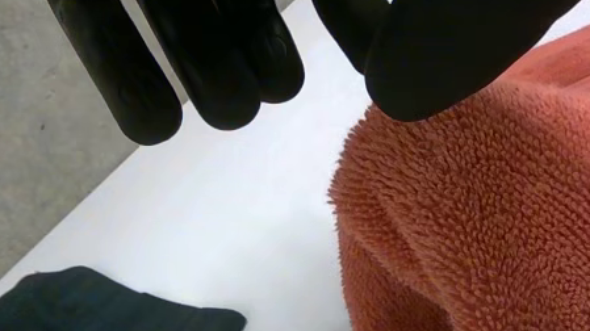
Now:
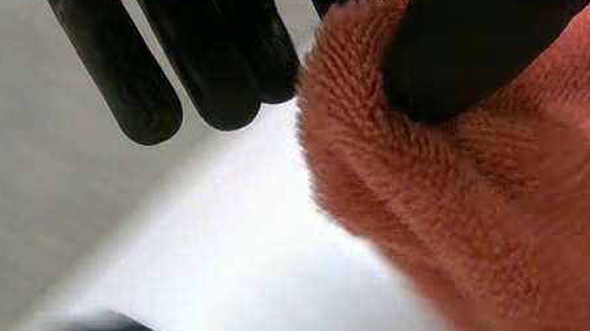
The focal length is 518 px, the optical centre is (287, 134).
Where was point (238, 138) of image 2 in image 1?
hidden
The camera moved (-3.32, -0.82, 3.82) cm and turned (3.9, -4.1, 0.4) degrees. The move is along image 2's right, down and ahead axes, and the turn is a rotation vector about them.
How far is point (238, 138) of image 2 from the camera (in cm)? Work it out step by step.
Match in image 1: hidden, so can't triangulate
Depth by eye ≈ 64.8 cm
